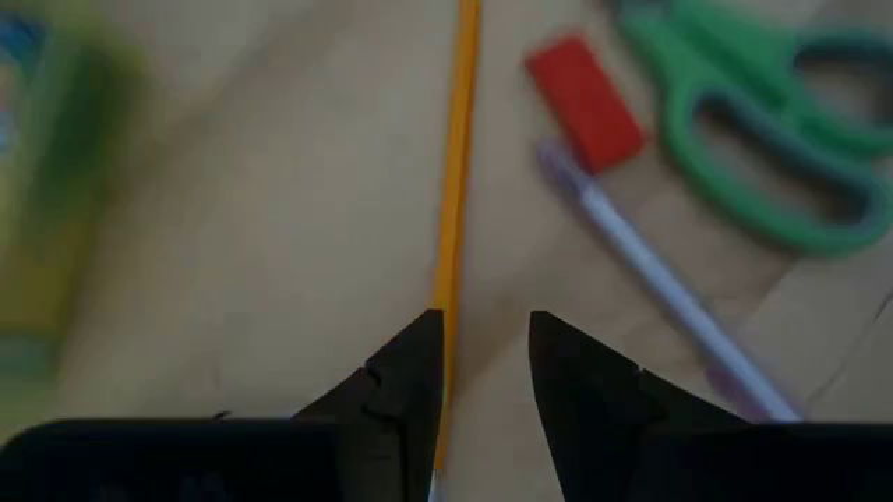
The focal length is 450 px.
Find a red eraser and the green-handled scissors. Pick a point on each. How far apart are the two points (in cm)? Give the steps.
Red eraser: pixel (588, 105), depth ≈ 14.9 cm
Green-handled scissors: pixel (720, 57), depth ≈ 14.6 cm
Offset in the image plane ≈ 4.5 cm
Depth offset = 14.9 − 14.6 = 0.3 cm
Total distance = √(offset in the image plane² + depth offset²) = √(4.5² + 0.3²) = 4.5 cm
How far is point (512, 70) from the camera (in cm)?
15.8
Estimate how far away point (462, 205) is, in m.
0.152
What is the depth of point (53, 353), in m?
0.152
